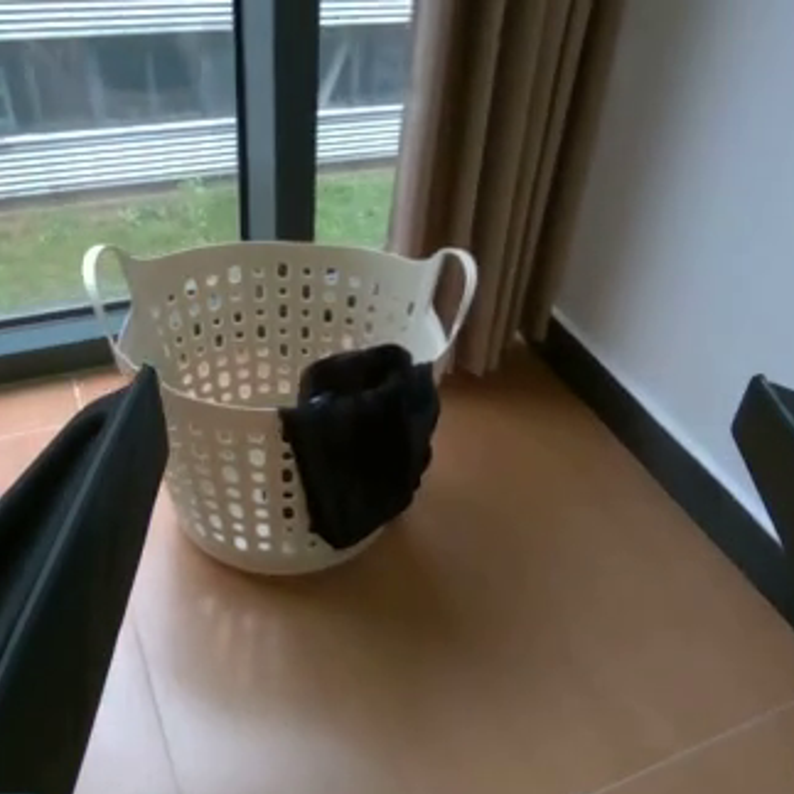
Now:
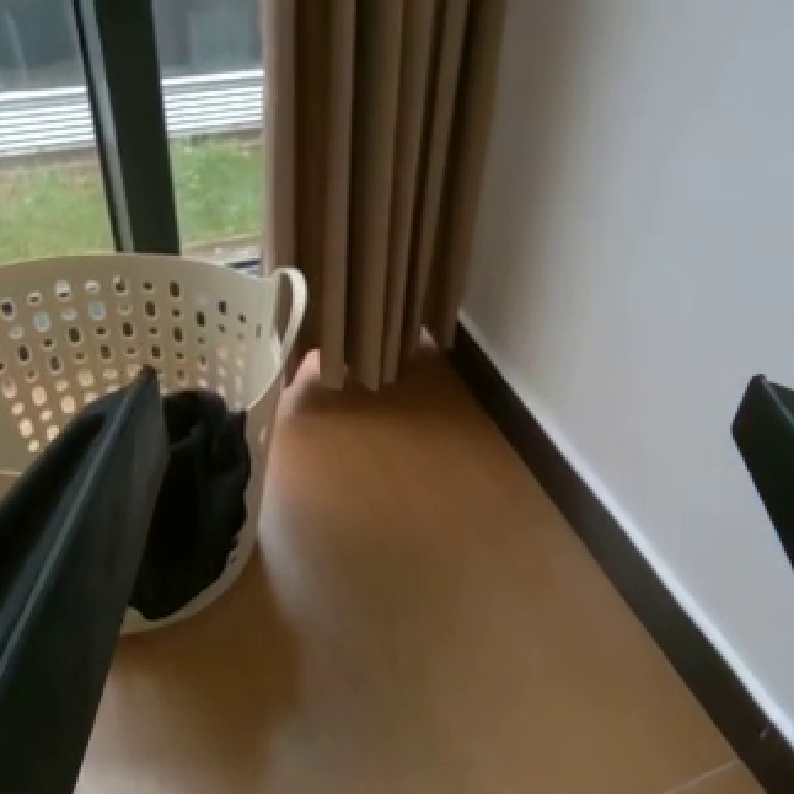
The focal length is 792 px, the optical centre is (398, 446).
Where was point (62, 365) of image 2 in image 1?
[225, 342]
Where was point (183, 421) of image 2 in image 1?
[370, 373]
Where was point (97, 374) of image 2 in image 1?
[252, 352]
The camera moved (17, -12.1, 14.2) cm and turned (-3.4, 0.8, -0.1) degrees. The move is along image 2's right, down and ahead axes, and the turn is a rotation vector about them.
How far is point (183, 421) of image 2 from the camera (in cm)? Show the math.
Same point in image 1: (370, 373)
Lens distortion: small
Without the rotation = (370, 373) rotated by (3.4, -0.8, 0.1) degrees = (359, 325)
Parallax in x = 359 - 183 = 176 px
Pixels from centre = 359 - 398 = -39 px
Depth = (focal length * move right - pixels from centre * move ahead) / parallax = (792 * 17 - (-39) * 14.2) / 176 = (13464 - (-553.8)) / 176 = 14017.8 / 176 = 79.6 cm
